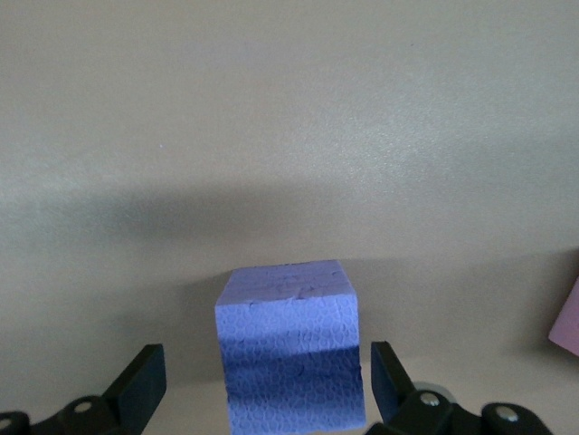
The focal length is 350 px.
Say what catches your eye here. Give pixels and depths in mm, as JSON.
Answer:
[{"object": "purple block", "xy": [291, 345], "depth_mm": 143}]

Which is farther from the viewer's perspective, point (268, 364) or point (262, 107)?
point (262, 107)

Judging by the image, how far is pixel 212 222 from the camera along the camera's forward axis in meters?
0.197

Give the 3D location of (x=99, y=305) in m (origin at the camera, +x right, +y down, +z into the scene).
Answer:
(-0.111, 0.050, 0.201)

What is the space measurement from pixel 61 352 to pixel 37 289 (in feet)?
0.129

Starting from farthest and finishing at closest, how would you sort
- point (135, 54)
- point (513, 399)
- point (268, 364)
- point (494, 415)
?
point (513, 399) > point (135, 54) > point (268, 364) > point (494, 415)

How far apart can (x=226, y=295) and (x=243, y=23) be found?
0.143 m

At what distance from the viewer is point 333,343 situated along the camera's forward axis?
0.143 m

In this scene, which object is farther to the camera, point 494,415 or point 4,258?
point 4,258

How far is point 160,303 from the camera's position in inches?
7.92

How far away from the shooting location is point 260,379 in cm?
14.4

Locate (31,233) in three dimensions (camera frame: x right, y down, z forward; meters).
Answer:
(-0.148, 0.008, 0.197)

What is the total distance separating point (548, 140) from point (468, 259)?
3.16 inches

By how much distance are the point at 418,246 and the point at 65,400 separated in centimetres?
22.6

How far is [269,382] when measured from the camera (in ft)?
0.472

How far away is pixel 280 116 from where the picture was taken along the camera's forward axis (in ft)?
0.629

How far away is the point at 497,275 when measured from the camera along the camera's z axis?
0.662 feet

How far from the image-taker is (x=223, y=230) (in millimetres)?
198
